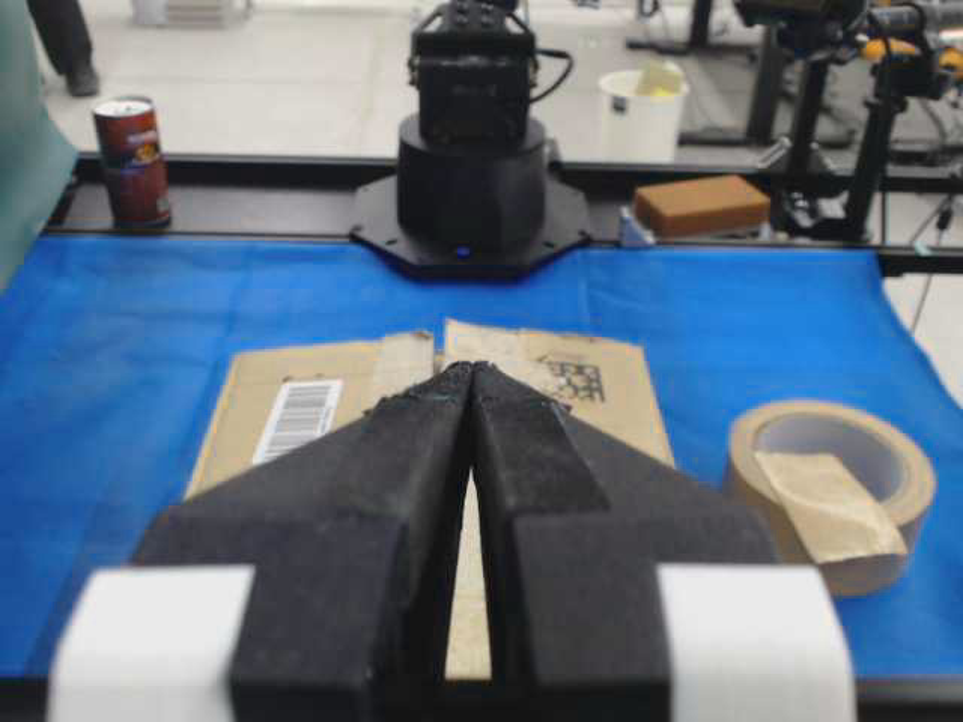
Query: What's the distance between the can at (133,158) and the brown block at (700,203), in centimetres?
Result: 51
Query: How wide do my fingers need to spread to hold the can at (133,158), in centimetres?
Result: 5
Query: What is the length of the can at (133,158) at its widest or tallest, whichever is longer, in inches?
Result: 5
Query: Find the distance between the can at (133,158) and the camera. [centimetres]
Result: 85
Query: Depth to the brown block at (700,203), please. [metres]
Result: 0.85
